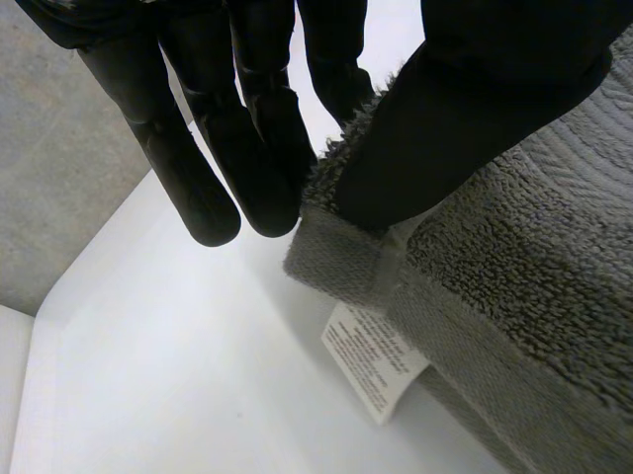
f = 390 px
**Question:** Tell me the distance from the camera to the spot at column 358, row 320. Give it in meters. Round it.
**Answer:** 0.17

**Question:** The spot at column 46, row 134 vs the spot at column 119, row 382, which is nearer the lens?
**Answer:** spot at column 119, row 382

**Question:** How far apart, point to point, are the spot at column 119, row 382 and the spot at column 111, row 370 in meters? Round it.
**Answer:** 0.02

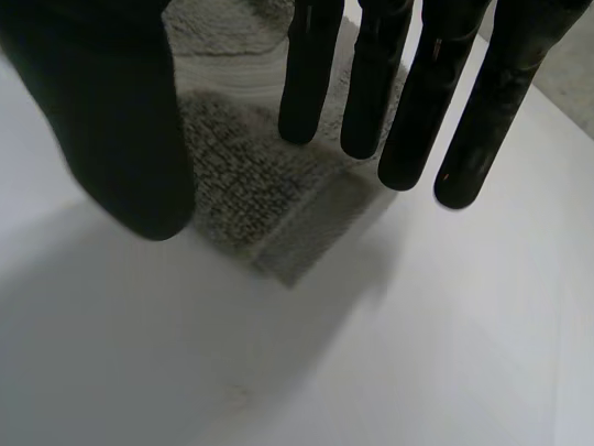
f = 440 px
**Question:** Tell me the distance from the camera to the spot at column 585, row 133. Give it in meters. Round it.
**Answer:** 0.60

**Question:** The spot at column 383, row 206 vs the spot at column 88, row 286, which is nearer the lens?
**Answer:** spot at column 88, row 286

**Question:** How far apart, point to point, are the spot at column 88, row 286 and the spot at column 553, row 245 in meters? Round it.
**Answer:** 0.30

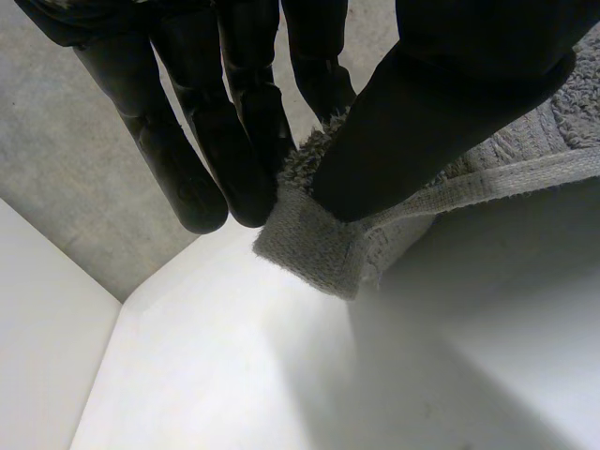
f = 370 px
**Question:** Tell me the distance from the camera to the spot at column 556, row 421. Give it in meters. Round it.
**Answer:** 0.14

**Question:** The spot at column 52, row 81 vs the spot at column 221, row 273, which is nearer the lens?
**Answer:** spot at column 221, row 273

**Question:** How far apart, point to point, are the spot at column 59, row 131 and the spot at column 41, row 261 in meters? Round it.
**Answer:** 0.21

